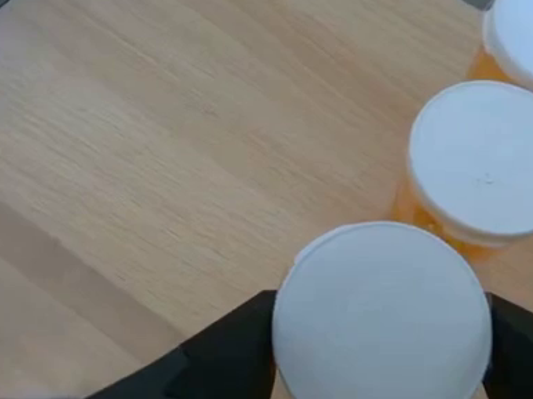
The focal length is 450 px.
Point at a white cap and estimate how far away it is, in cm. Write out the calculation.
Pixel: (380, 329)
Endpoints: (272, 332), (492, 332)
Apparent size = 492 - 272 = 220 px
True size ≈ 4.4 cm
Distance = focal length · true size / apparent size = 450 · 4.4 / 220 = 9.0 cm
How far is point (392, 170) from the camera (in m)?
0.188
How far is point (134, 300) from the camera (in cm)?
16.8
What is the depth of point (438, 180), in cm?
11.5
